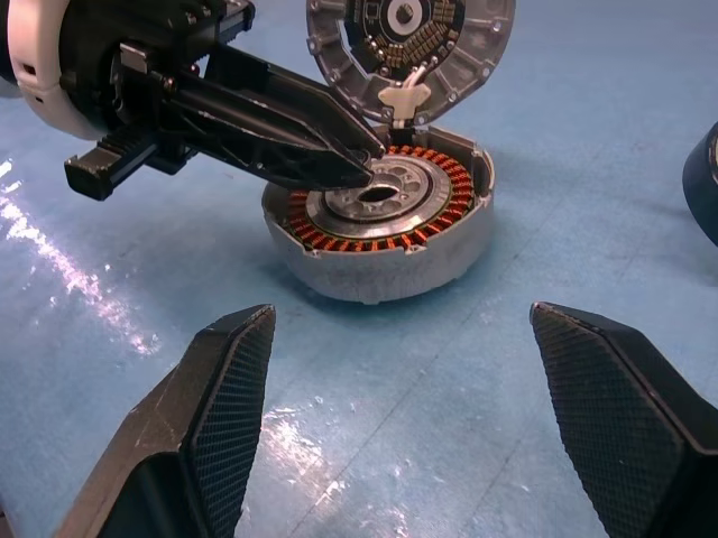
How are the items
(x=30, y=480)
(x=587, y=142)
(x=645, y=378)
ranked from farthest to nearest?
(x=587, y=142) > (x=30, y=480) > (x=645, y=378)

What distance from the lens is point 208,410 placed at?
0.216 ft

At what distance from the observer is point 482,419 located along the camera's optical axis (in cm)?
13.7

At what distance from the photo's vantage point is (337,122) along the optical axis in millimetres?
176

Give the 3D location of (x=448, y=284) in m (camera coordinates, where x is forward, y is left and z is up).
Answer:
(0.182, -0.038, -0.006)

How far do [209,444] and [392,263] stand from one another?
98mm

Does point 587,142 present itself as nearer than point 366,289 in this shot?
No

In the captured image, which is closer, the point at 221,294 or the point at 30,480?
the point at 30,480

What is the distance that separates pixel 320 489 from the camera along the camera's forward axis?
0.13m

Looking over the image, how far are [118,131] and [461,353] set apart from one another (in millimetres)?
141

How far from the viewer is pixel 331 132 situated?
0.18m

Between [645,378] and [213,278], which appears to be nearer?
[645,378]

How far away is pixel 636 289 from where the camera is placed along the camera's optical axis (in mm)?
165

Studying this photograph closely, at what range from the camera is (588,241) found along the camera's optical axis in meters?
0.19

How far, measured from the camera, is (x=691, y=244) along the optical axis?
17.5 centimetres

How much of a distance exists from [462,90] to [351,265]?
102 millimetres

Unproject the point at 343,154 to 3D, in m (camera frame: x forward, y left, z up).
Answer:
(0.162, 0.004, 0.042)

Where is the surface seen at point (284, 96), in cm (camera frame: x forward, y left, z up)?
(17.9, 2.8, 6.9)

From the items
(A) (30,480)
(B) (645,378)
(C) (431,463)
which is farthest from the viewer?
(A) (30,480)

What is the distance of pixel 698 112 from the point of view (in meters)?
0.24

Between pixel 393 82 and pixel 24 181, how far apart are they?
0.29 meters

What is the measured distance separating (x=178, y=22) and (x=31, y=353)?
0.16m

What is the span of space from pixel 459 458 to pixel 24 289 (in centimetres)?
23.4
